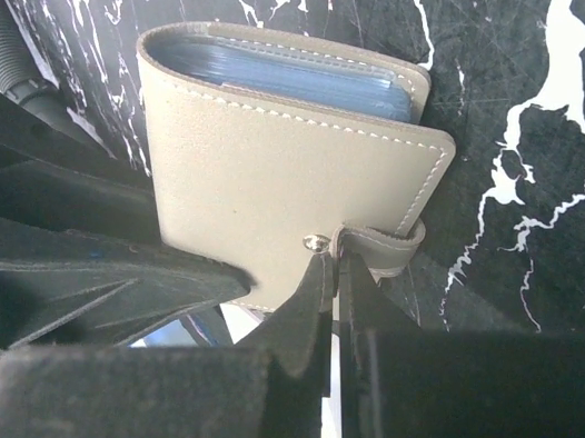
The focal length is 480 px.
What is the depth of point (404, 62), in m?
0.12
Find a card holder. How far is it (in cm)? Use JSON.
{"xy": [290, 178], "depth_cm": 12.9}
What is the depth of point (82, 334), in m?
0.17
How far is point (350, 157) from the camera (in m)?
0.12
